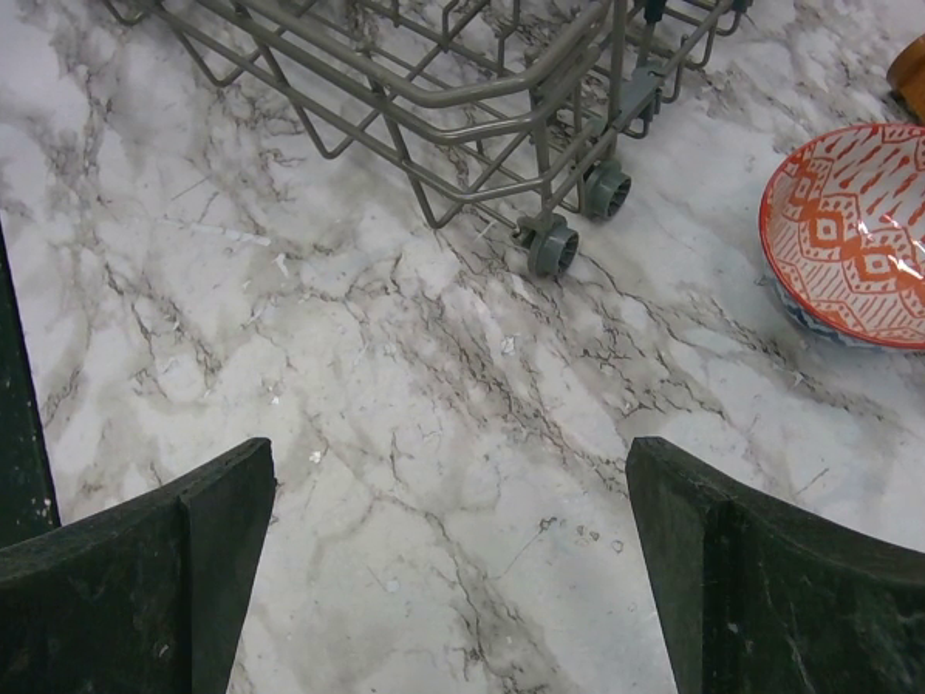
The lateral offset of the red-patterned bowl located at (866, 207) from the gripper fingertips is 8.4 in right.
In the pointing direction, the distance still to close between the jaws and the red-patterned bowl is 7.3 in.
